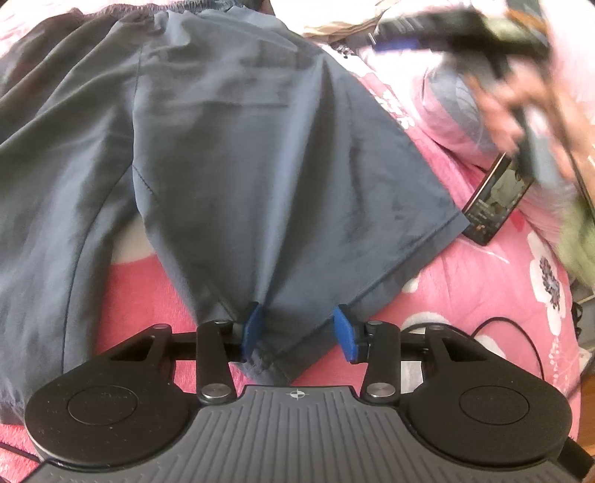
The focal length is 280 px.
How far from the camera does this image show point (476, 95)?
0.582ft

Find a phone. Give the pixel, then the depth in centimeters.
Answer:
(497, 200), 27.2 centimeters

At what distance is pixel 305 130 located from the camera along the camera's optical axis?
246mm

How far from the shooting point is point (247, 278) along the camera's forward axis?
17.6 centimetres

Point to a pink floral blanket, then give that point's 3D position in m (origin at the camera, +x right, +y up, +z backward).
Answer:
(494, 297), at (0.238, -0.063, -0.276)

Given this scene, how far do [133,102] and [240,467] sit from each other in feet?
0.823

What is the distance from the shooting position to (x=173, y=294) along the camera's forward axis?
0.507ft

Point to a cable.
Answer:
(527,336)

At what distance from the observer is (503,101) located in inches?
6.22

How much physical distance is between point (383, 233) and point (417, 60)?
243 mm

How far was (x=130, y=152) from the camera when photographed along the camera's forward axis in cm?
16.9

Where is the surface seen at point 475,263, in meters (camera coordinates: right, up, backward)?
(0.211, -0.021, -0.286)

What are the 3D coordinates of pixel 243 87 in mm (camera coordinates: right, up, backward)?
(-58, 163, -250)

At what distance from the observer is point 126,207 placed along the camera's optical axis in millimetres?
155

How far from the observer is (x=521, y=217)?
39.8 centimetres

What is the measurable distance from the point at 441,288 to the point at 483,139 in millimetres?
189

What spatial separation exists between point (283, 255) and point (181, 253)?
6.9 cm

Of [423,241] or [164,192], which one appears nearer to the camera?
[164,192]

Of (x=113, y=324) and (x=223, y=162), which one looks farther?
(x=223, y=162)

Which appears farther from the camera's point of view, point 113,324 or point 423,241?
point 423,241
